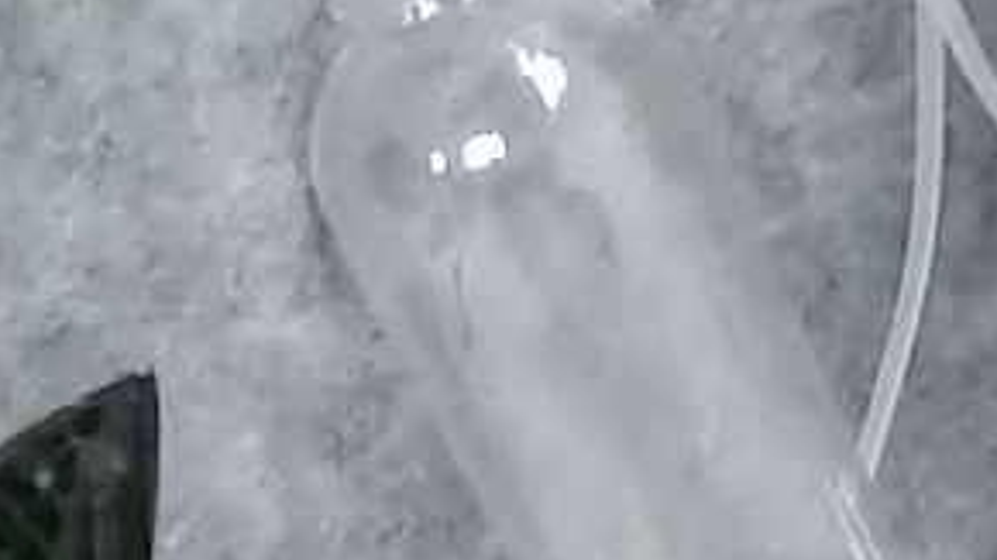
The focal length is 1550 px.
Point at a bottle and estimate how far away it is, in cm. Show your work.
Location: (534, 200)
Edge pixels: (428, 398), (751, 237)
Size in the image = sqrt((751 - 428)^2 + (398 - 237)^2) = 361 px
Real size: about 4.7 cm
Depth = focal length * real size / size in the image = 1550 * 4.7 / 361 = 20.2 cm
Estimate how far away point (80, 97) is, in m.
0.183
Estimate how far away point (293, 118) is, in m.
0.187
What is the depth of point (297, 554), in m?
0.205
